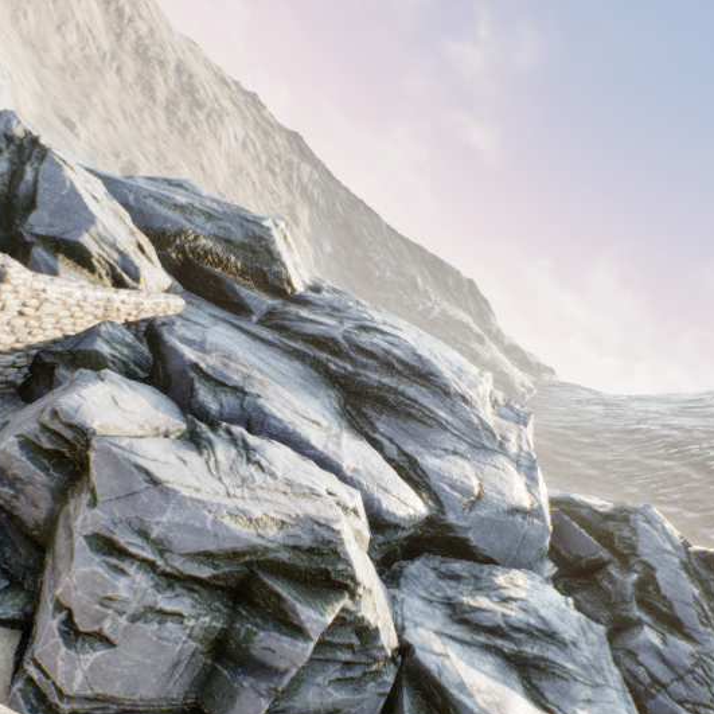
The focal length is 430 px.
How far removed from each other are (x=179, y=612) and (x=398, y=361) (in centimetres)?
1238

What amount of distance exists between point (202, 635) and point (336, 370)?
10527 millimetres

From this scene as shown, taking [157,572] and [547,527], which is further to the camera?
[547,527]

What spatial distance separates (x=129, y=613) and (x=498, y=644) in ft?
28.3

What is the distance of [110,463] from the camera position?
6.66 m

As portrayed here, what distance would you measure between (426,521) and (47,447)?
29.6 feet

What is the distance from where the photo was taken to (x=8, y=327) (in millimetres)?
9131

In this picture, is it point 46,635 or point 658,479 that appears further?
point 658,479

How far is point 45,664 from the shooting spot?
17.7 feet

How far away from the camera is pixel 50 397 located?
866cm

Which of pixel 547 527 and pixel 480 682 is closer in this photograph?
pixel 480 682

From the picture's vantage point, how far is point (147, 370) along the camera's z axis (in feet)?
40.7

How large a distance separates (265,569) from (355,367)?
32.8 ft

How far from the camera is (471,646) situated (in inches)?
383

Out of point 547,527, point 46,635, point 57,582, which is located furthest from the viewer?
point 547,527

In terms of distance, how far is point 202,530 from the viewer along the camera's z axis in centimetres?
618

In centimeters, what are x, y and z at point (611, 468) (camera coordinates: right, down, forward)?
(4722, 2084, 7639)

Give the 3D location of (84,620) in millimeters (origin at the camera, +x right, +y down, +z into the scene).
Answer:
(-3429, 3336, 5369)

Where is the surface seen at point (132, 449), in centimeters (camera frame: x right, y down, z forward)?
(-367, 155, 715)

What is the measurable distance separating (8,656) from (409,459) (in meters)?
9.85

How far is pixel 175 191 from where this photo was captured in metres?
18.8

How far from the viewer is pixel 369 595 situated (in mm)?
8457

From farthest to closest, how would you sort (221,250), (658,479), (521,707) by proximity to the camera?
(658,479)
(221,250)
(521,707)
